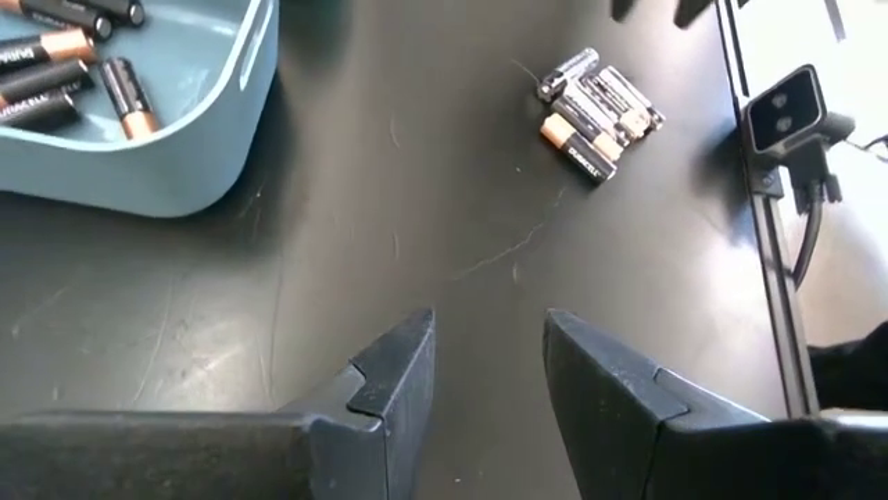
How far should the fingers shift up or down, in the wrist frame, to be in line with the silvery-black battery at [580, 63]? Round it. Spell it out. Seven centimetres up.
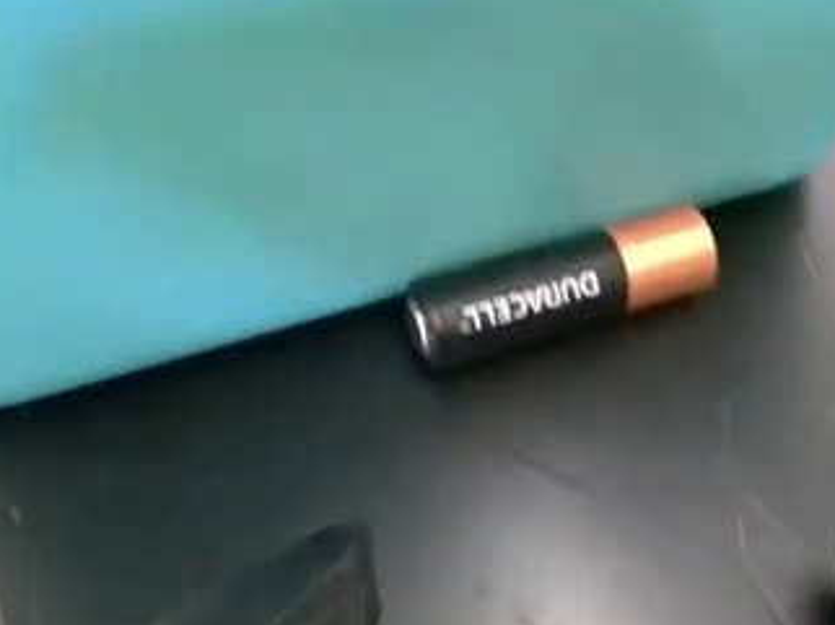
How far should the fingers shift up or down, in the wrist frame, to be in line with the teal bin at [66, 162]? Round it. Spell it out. Five centimetres up.
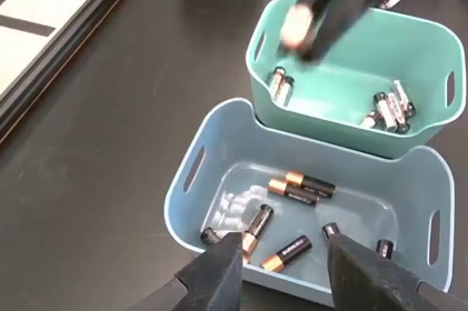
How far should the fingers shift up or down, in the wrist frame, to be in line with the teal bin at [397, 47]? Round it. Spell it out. Seven centimetres up.
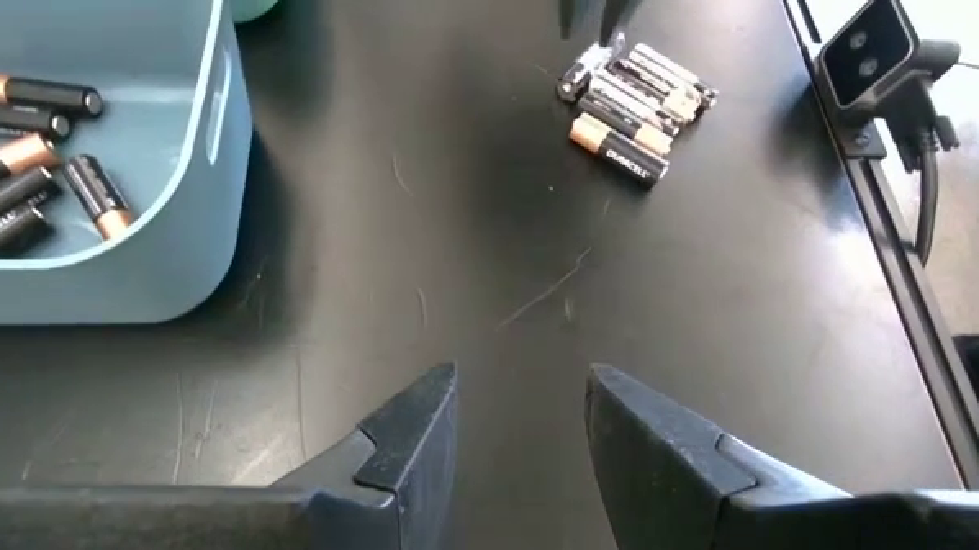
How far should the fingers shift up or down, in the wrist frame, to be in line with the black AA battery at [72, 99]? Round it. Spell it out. Six centimetres up.
